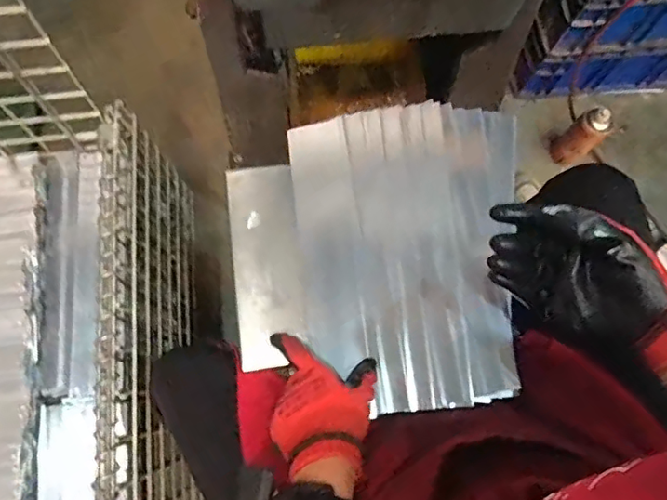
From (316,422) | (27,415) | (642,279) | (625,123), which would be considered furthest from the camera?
(625,123)

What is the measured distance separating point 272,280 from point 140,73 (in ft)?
2.860

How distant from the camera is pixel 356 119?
63.6 centimetres

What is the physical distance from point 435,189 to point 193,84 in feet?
2.680

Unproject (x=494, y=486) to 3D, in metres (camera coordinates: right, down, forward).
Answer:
(0.116, 0.171, 0.401)

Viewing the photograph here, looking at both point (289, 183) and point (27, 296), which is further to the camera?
point (27, 296)

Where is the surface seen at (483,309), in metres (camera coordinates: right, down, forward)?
(0.155, 0.061, 0.574)

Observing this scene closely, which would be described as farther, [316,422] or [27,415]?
[27,415]

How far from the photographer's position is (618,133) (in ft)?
4.061

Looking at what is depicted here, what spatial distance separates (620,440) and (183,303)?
656mm

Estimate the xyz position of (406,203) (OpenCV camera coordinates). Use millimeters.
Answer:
(80, -51, 605)

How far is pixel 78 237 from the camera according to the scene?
766mm

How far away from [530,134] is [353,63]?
475 mm

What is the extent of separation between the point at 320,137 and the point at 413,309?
223mm

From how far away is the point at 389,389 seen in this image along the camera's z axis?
1.843 feet

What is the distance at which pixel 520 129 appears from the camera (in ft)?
4.480

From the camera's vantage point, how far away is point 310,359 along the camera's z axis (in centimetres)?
52.7

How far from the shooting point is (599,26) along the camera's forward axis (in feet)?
3.408

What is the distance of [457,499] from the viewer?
401mm

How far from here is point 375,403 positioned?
1.829ft

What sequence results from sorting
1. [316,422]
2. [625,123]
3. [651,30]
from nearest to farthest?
[316,422], [651,30], [625,123]

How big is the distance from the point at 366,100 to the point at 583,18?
446 millimetres

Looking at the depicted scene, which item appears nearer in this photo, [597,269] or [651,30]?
[597,269]
